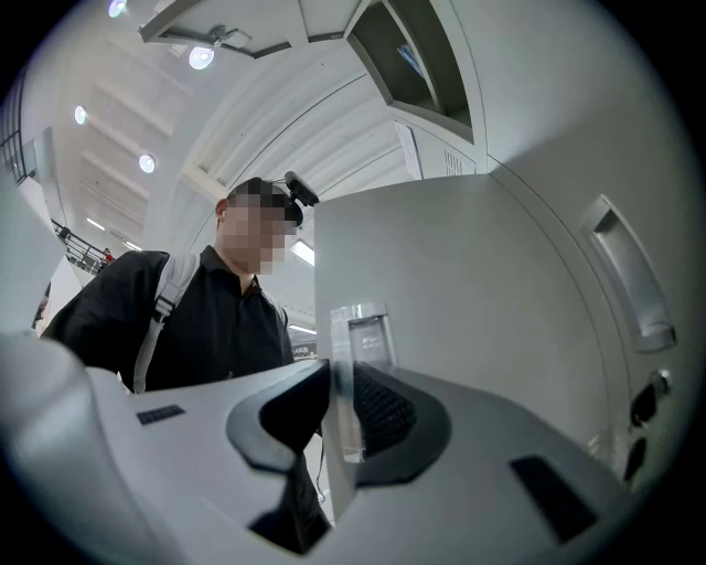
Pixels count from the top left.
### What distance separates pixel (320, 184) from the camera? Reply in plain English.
The camera's distance to pixel (320, 184) comes out to 166 centimeters.

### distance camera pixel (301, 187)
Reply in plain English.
The camera's distance to pixel (301, 187) comes out to 32 centimeters.

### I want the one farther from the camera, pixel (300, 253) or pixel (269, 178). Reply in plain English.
Between pixel (300, 253) and pixel (269, 178), the object deeper in the scene is pixel (300, 253).

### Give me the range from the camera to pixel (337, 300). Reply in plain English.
From the viewpoint of this photo, pixel (337, 300) is 13 centimeters away.

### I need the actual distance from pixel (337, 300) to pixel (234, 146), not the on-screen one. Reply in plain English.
The distance from pixel (337, 300) to pixel (234, 146) is 191 centimeters.

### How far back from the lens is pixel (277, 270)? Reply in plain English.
Pixel (277, 270) is at a depth of 273 centimeters.

